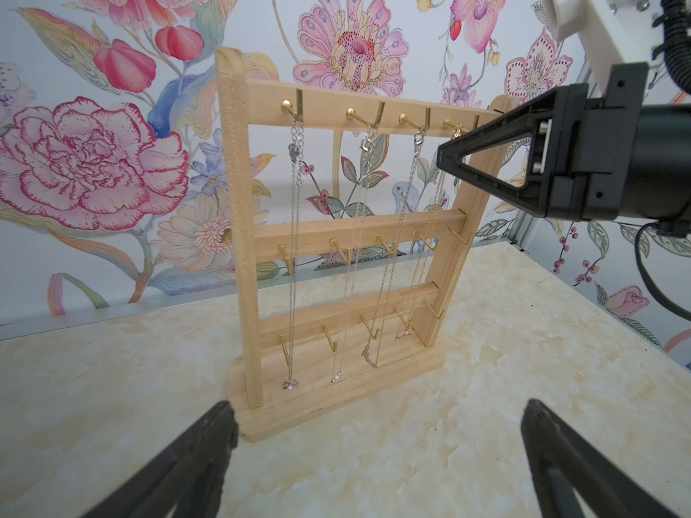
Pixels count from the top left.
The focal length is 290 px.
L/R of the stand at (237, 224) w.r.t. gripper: Left.
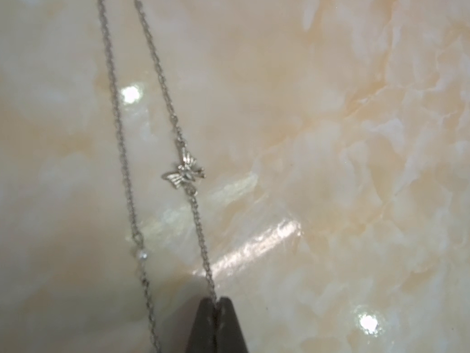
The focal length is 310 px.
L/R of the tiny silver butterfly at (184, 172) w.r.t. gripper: Left.
